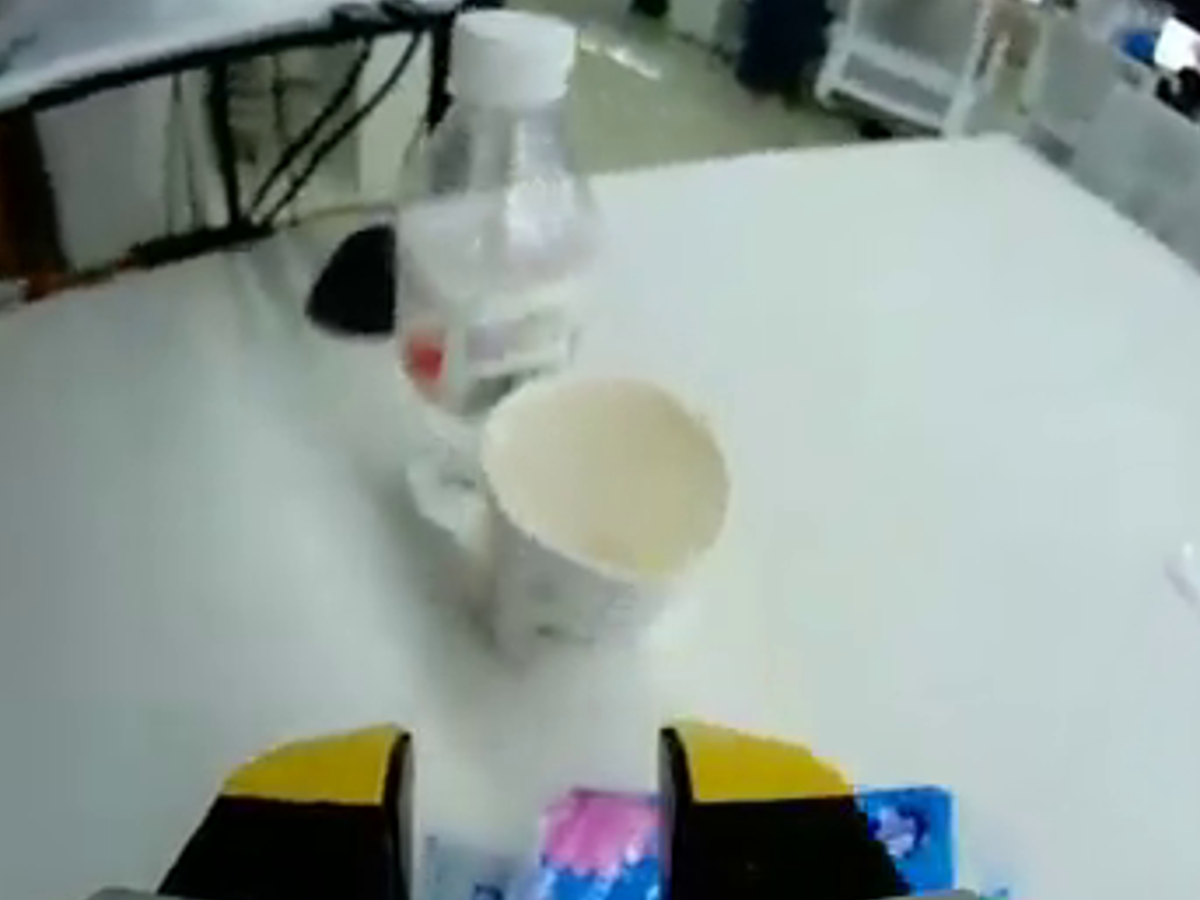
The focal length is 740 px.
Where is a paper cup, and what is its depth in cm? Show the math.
Position in the image: (603, 474)
Opposite edges: (599, 378), (612, 644)
Apparent size = √((612 - 599)² + (644 - 378)²) = 266 px
Physical size ≈ 7.7 cm
Distance = focal length · physical size / apparent size = 740 · 7.7 / 266 = 21.4 cm
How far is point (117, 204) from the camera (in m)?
1.544
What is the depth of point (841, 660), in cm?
23.4
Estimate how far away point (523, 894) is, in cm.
14.5
